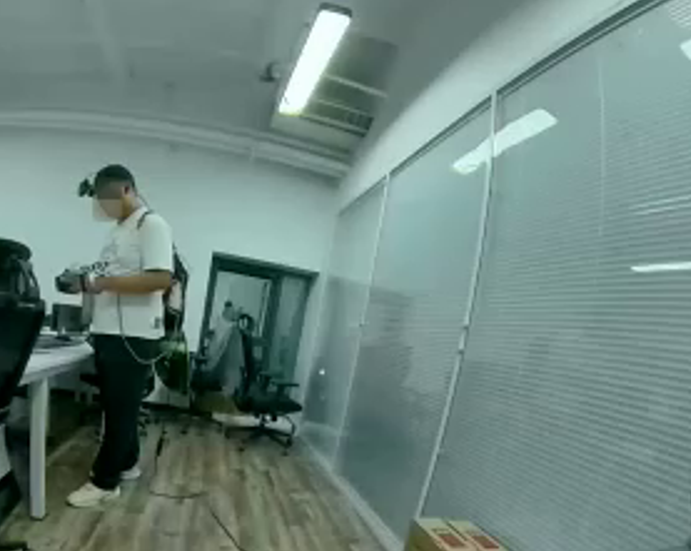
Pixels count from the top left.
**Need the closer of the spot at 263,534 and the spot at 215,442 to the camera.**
The spot at 263,534.

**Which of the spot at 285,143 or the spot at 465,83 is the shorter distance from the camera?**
The spot at 465,83.

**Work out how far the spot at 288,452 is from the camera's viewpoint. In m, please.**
3.00 m.

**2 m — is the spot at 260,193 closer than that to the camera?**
Nope.

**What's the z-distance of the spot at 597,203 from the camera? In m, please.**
1.24 m.

